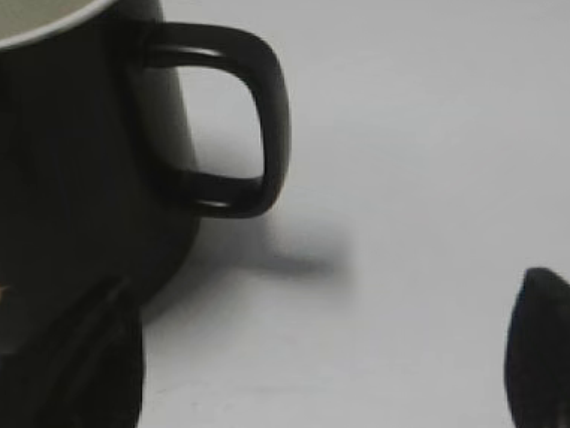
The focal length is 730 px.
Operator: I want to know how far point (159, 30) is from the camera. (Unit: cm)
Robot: About 17.0 centimeters.
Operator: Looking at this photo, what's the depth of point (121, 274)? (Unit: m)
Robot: I'd say 0.190 meters.
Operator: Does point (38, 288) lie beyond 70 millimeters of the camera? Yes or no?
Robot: Yes.
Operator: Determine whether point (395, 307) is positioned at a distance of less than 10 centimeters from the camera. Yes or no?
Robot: No.
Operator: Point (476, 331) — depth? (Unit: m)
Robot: Close to 0.195 meters.
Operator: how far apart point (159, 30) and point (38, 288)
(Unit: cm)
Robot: approx 6.6 centimeters
